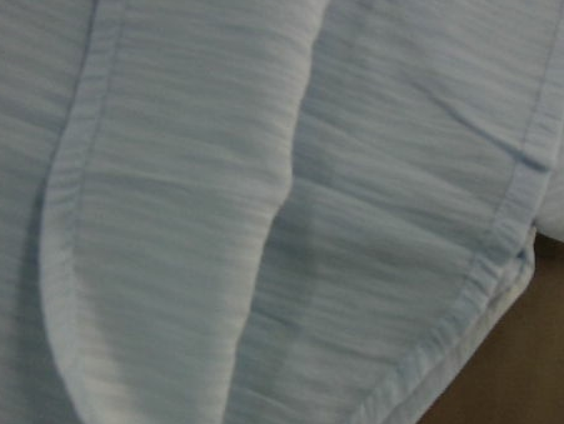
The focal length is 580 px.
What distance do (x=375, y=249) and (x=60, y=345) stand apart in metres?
0.088

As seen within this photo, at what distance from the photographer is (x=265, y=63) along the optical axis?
16.3cm

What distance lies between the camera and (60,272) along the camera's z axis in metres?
0.154

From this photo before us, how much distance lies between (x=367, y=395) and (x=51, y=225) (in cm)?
9.7

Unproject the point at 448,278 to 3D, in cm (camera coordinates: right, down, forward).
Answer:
(4.7, 1.9, 16.3)

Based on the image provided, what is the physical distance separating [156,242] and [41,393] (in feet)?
0.159

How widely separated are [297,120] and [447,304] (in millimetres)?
67

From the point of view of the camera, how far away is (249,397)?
15.9 cm

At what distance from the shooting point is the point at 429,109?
16.5cm

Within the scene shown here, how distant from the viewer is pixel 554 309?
0.173 m

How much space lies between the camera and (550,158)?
6.41 inches

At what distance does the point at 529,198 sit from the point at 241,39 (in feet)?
0.305

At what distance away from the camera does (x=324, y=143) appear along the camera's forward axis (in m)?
0.162

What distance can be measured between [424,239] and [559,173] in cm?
4.4

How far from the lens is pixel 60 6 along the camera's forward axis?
0.158 metres

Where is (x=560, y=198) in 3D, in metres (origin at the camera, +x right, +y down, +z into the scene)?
(0.080, -0.004, 0.162)

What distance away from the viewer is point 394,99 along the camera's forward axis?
165 millimetres

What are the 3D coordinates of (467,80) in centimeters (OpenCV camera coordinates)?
(5.4, -3.9, 16.8)
